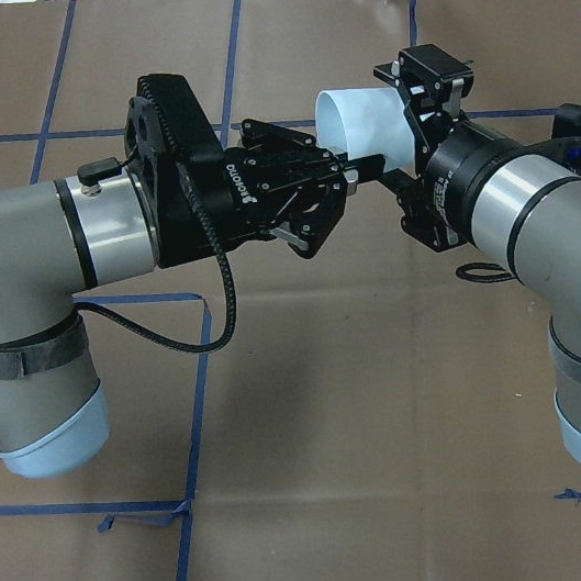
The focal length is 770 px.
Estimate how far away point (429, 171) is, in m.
0.528
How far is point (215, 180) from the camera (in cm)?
51.6
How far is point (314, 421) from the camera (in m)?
0.825
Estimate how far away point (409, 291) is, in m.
0.886
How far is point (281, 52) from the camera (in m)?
1.042
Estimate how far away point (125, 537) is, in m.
0.785
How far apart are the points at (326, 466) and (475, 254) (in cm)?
29.7
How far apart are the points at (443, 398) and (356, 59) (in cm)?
48.6
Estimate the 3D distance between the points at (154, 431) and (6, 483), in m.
0.162
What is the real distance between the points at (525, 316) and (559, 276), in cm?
43.3
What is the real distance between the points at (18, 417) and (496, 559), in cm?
46.6
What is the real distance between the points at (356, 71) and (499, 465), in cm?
55.3
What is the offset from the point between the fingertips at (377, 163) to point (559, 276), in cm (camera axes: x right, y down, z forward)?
10.8, 9.4, -16.9
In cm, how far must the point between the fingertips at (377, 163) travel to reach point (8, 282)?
27.7
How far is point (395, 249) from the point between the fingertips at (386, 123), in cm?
28.4
